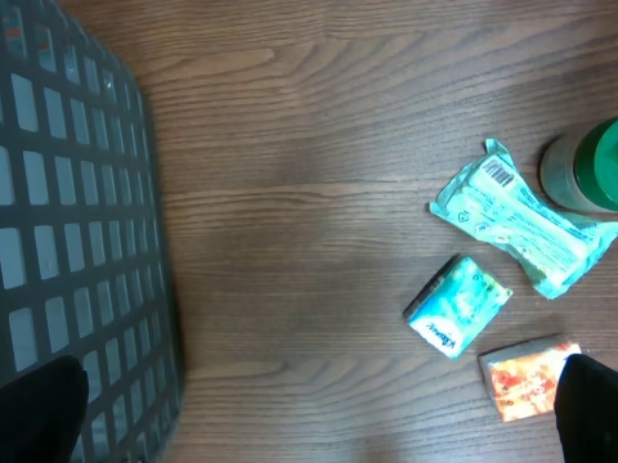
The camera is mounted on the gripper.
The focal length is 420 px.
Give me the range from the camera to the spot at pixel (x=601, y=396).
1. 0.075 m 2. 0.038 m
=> 1
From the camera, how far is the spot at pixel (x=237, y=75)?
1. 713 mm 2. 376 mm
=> 2
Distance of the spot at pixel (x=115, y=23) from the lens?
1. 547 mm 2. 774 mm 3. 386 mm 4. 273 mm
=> 3
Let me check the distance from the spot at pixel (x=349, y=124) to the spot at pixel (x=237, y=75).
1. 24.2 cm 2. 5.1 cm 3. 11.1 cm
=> 3
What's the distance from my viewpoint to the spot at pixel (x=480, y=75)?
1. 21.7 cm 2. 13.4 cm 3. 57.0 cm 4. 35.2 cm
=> 4
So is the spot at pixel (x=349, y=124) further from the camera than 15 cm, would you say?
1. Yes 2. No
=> 1
